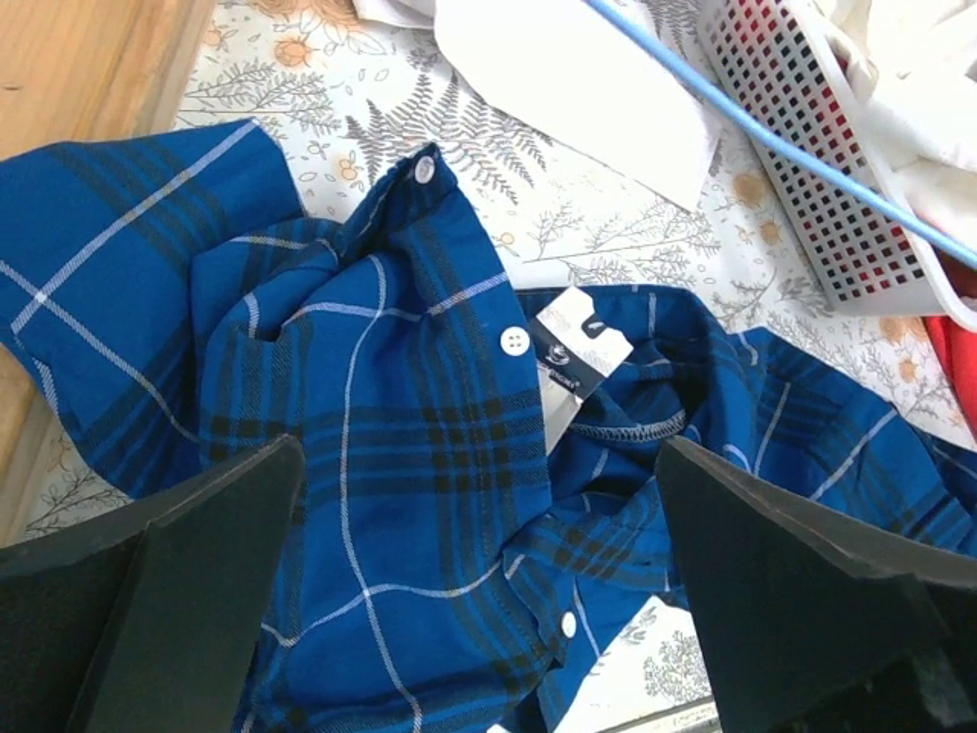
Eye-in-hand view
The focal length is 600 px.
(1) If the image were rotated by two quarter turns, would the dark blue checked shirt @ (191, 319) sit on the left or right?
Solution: right
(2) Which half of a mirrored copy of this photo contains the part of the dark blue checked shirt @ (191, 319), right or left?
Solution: right
